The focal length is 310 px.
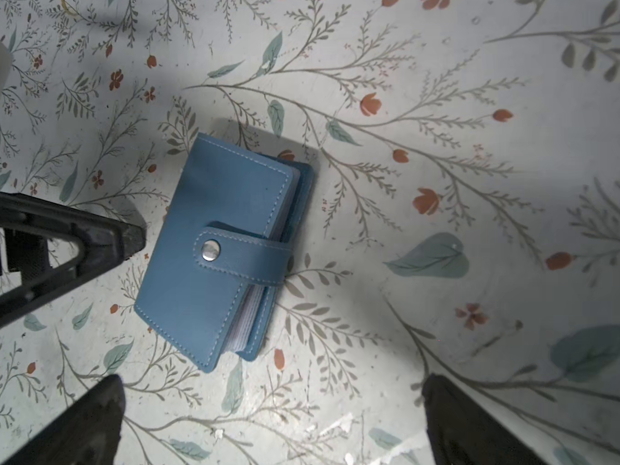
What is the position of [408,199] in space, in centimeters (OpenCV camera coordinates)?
(4.6, -1.5, 15.2)

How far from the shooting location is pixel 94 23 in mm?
248

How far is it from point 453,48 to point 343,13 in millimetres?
64

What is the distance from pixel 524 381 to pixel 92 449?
15.0cm

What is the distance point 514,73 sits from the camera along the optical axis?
0.14 meters

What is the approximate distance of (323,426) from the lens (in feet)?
0.50

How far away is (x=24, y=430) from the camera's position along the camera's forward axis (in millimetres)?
219

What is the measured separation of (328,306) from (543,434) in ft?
0.30

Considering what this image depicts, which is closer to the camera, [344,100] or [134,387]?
[344,100]

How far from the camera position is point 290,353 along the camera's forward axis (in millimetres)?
162

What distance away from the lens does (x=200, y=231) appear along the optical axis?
0.512 ft

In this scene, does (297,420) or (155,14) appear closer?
(297,420)

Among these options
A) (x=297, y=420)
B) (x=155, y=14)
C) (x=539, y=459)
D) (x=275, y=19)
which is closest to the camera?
(x=539, y=459)

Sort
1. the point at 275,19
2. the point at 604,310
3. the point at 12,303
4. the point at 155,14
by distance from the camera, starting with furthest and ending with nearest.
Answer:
the point at 155,14, the point at 275,19, the point at 604,310, the point at 12,303

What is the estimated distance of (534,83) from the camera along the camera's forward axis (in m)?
0.14

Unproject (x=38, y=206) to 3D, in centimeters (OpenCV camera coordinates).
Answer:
(-9.6, -0.9, 9.7)

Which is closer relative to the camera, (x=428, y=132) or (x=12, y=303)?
(x=12, y=303)

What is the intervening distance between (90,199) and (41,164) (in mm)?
82

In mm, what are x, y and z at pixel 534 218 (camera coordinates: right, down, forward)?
(91, -6, 137)

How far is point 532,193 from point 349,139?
82 millimetres

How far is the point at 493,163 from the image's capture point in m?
0.14

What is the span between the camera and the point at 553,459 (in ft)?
0.42
